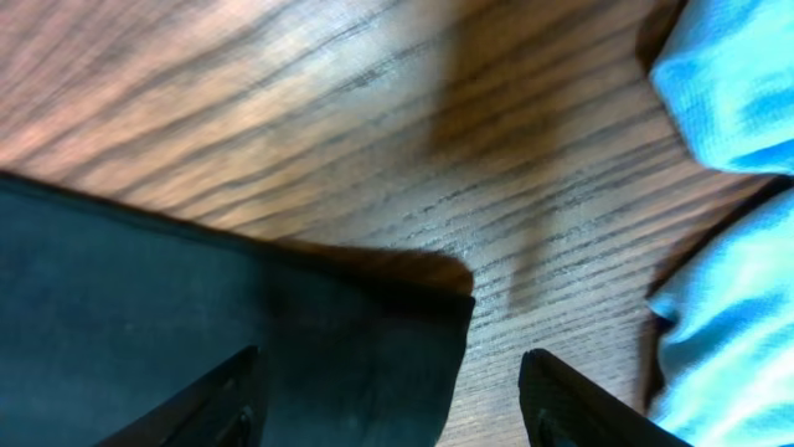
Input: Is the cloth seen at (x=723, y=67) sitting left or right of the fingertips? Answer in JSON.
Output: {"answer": "right"}
